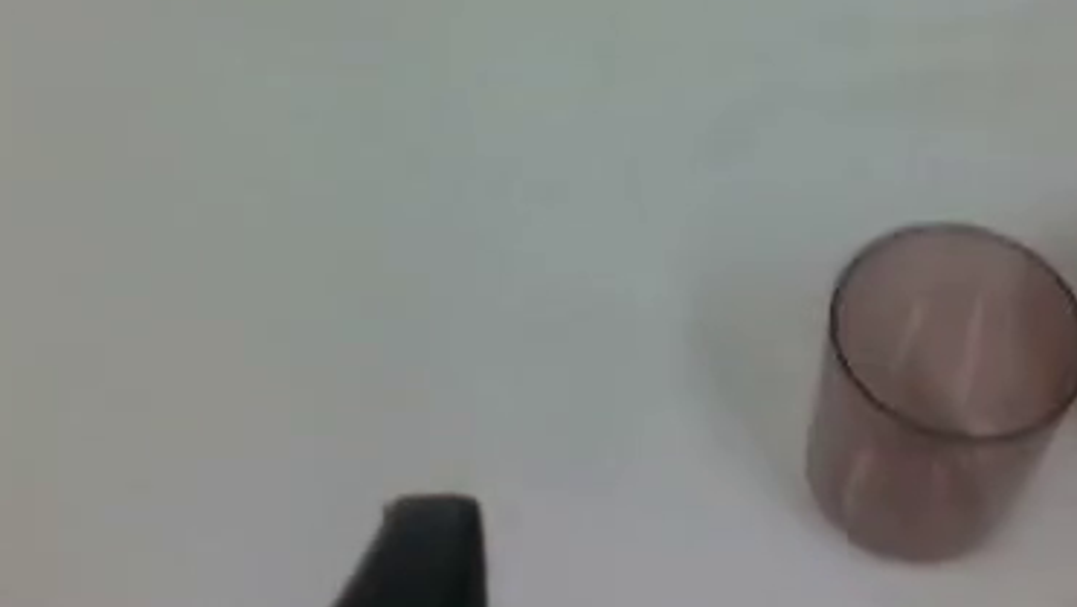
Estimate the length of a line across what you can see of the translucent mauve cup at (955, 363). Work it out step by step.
Actual span ≈ 10.4 cm
Edge pixels: (924, 559), (977, 226)
Apparent span = √((977 − 924)² + (559 − 226)²) = 337 px
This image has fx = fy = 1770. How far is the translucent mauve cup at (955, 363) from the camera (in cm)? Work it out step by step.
Distance from the camera = focal length × actual span ÷ apparent span = 1770 × 10.4 ÷ 337 = 54.6 cm
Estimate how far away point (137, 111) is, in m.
0.662
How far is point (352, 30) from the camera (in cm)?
68.8
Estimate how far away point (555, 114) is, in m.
0.660
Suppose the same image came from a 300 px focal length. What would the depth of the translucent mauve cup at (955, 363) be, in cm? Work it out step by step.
Distance from the camera = focal length × actual span ÷ apparent span = 300 × 10.4 ÷ 337 = 9.3 cm
